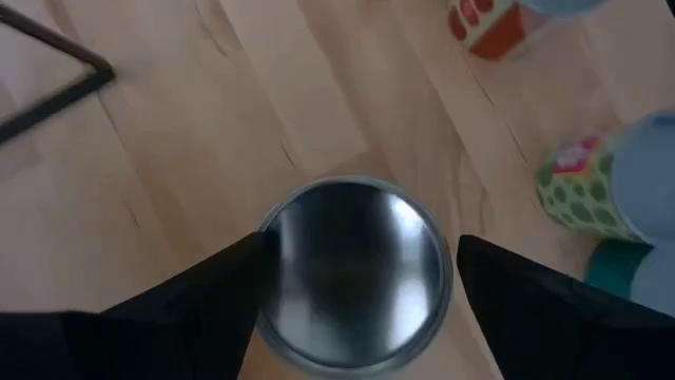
Prompt: How close are the fingertips to the silver-topped can at pixel x=355, y=274, distance-wise? I need it in centimetres. A rough figure will do.
Response: 1 centimeter

